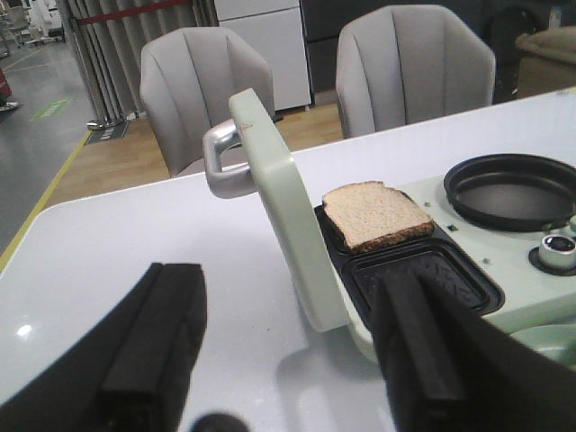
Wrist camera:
Question: Compare the depth of the surface at (x=550, y=377) and the surface at (x=199, y=313); which is closer to the camera?
A) the surface at (x=199, y=313) B) the surface at (x=550, y=377)
Answer: B)

Question: Need to know the nearer one: the surface at (x=240, y=100) or the surface at (x=144, y=75).
A) the surface at (x=240, y=100) B) the surface at (x=144, y=75)
Answer: A)

Question: need distance the surface at (x=177, y=113) to the surface at (x=199, y=313)
A) 915mm B) 2781mm C) 4848mm D) 1595mm
Answer: D)

Question: Estimate the camera's range to the surface at (x=177, y=113).
A) 3654mm B) 2431mm C) 1076mm D) 1617mm
Answer: D)

Question: Am I right that the surface at (x=436, y=330) is closer to the camera than the surface at (x=172, y=120), or not?
A) No B) Yes
Answer: B)

